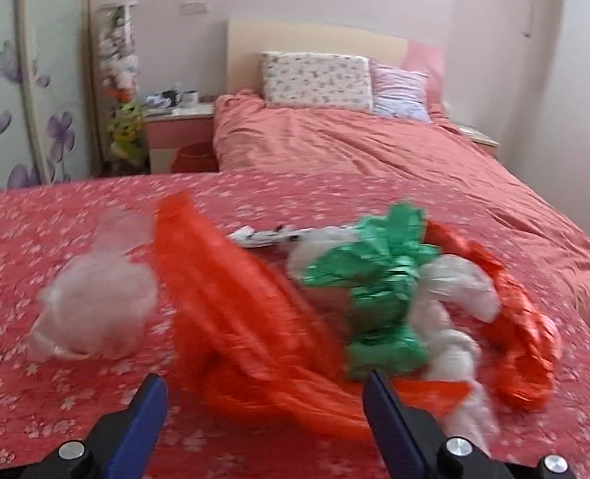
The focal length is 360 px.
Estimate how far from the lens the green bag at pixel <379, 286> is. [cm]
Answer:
21 cm
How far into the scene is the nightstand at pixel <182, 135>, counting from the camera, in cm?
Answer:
194 cm
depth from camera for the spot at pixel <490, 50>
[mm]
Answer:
2335 mm
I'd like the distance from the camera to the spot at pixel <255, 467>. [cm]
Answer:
15 cm
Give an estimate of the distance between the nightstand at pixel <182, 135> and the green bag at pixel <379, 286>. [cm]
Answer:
198 cm
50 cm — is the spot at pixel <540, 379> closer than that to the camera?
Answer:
yes
